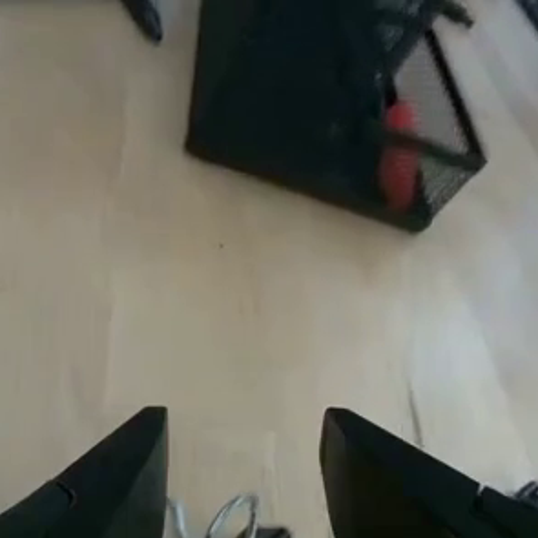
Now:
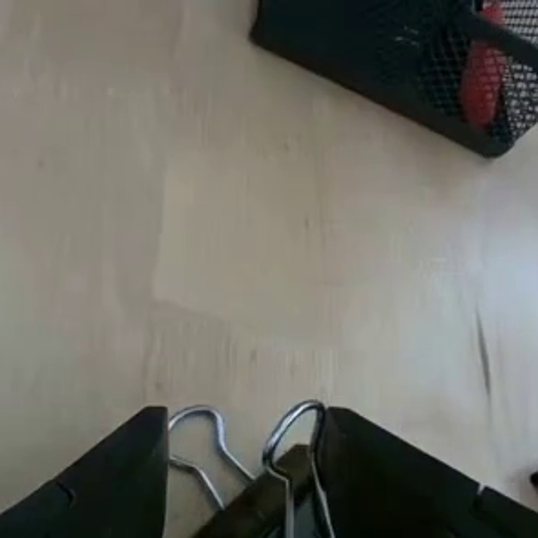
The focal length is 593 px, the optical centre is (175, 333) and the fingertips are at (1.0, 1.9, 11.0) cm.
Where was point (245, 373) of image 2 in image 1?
[187, 470]
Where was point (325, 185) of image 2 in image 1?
[259, 276]
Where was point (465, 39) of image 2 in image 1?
[376, 139]
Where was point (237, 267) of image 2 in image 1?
[181, 365]
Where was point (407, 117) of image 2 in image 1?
[333, 204]
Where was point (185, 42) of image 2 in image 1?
[126, 162]
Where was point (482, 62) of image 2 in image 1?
[396, 153]
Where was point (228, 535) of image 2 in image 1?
out of view
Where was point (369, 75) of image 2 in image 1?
[295, 171]
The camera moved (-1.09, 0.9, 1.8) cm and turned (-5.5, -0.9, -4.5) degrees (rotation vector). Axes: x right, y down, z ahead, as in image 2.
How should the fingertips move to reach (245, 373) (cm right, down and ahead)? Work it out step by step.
In image 1: (187, 470)
Lens distortion: small
With the camera's turn undone = (187, 470) rotated by (5.5, 0.9, 4.5) degrees = (188, 412)
Parallax in x = 188 − 245 = -57 px
Pixels from centre = 188 − 175 = 13 px
Depth = (focal length × move right − pixels from centre × move ahead) / parallax = (593 × (-1.09) − 13 × 1.8) / (-57) = (-646.37 − 23.4) / (-57) = -669.77 / (-57) = 11.8 cm
Right of the camera = (x − centre x) × depth / focal length = (245 − 175) × 11.8 / 593 = 1.4 cm
Down from the camera = (y − centre y) × depth / focal length = (373 − 333) × 11.8 / 593 = 0.8 cm
From the fingertips = (right, down, depth) − fingertips = (1.4, 0.8, 11.8) − (1.0, 1.9, 11.0) = (0.4, -1.1, 0.8) cm
Between the fingers? maybe
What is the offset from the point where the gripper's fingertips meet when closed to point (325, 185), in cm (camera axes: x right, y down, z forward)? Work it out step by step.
In image 1: (259, 276)
Lens distortion: small
With the camera's turn undone = (259, 276) rotated by (5.5, 0.9, 4.5) degrees = (276, 225)
Parallax in x = 276 − 325 = -49 px
Pixels from centre = 276 − 175 = 101 px
Depth = (focal length × move right − pixels from centre × move ahead) / parallax = (593 × (-1.09) − 101 × 1.8) / (-49) = (-646.37 − 181.8) / (-49) = -828.17 / (-49) = 16.9 cm
Right of the camera = (x − centre x) × depth / focal length = (325 − 175) × 16.9 / 593 = 4.3 cm
Down from the camera = (y − centre y) × depth / focal length = (185 − 333) × 16.9 / 593 = -4.2 cm
From the fingertips = (right, down, depth) − fingertips = (4.3, -4.2, 16.9) − (1.0, 1.9, 11.0) = (3.3, -6.1, 5.9) cm
Between the fingers? no
